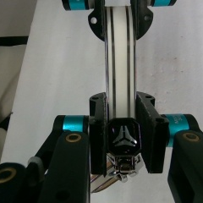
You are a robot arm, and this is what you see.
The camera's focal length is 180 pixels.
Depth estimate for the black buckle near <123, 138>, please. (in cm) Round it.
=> approximately 9 centimetres
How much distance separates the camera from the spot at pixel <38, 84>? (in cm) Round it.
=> approximately 24 centimetres
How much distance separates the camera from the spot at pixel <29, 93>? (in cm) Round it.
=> approximately 24 centimetres
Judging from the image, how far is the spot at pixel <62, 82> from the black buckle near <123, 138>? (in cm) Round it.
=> approximately 17 centimetres
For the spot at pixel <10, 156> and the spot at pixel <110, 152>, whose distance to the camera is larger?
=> the spot at pixel <10, 156>
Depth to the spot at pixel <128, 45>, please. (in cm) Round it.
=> approximately 11 centimetres
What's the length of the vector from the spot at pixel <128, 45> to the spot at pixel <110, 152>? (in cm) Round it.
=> approximately 6 centimetres
